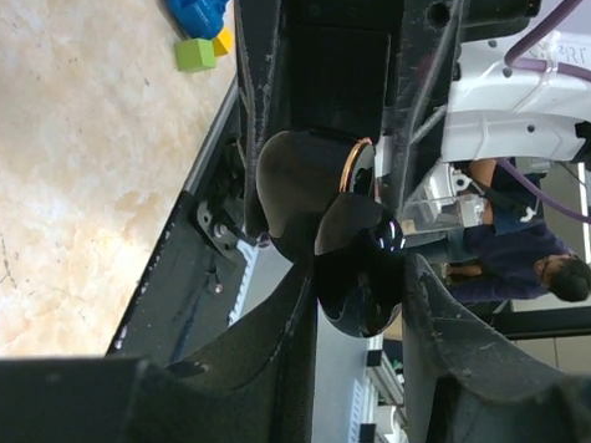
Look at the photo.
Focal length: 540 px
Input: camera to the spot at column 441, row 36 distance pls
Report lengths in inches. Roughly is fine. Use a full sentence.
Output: The spot at column 441, row 36 appears at a camera distance of 7 inches.
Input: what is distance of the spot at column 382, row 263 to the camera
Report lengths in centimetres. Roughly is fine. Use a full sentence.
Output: From where the picture was taken, the spot at column 382, row 263 is about 13 centimetres away.
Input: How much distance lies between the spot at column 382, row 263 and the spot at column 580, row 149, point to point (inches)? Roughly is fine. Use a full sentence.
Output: Taking depth into account, the spot at column 382, row 263 and the spot at column 580, row 149 are 15 inches apart.
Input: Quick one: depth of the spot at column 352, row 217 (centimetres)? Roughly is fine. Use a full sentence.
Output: Looking through the camera, the spot at column 352, row 217 is about 13 centimetres away.
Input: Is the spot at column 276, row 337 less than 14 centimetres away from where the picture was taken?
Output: Yes
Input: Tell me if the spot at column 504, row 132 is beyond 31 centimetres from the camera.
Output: Yes
